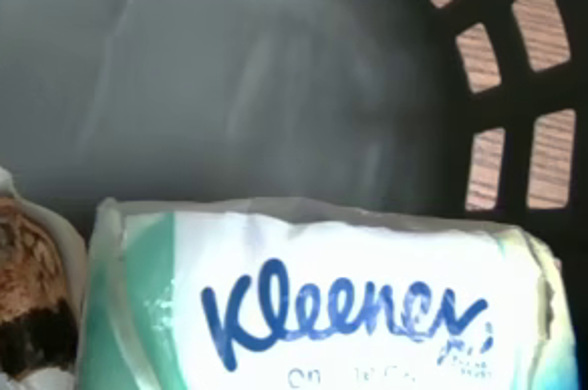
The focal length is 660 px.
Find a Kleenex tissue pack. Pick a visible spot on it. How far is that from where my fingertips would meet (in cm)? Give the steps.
Where the fingertips would meet: at (218, 340), depth ≈ 9.5 cm
Kleenex tissue pack: at (319, 336), depth ≈ 6.3 cm
Forward = object depth - fingertip depth = 6.3 - 9.5 = -3.2 cm
Right of the fingertips ≈ 1.0 cm
Down from the fingertips ≈ -1.2 cm
Total distance = √(forward² + right² + down²) = √((-3.2)² + 1.0² + (-1.2)²) = 3.6 cm
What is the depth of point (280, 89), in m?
0.188
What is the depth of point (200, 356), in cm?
6.2
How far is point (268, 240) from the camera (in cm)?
6.6
